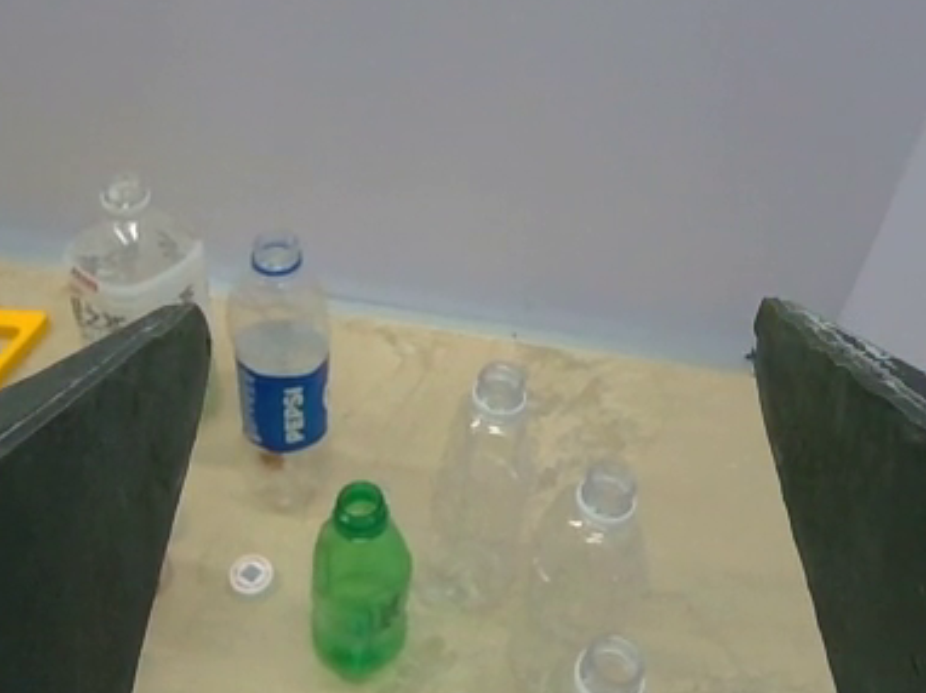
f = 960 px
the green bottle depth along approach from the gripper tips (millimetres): 105
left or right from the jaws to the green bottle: left
